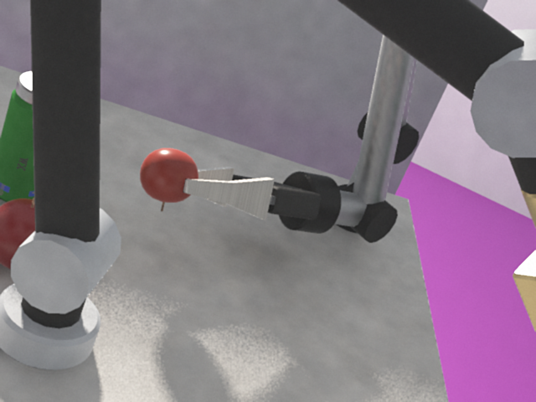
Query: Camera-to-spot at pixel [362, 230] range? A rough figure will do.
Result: Roughly 4 feet from the viewpoint.
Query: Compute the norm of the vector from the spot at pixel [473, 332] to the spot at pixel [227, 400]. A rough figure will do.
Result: My estimate is 7 feet.
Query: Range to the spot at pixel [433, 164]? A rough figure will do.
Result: Maybe 12 feet.
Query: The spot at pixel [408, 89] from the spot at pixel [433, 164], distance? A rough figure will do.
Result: About 8 feet.
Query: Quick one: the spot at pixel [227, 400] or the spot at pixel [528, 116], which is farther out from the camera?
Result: The spot at pixel [227, 400] is deeper.
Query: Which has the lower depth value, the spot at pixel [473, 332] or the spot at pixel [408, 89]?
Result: Going with the spot at pixel [408, 89].
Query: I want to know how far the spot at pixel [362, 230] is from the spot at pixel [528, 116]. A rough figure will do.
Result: That's roughly 2 feet.
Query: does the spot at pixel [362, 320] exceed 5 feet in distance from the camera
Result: no
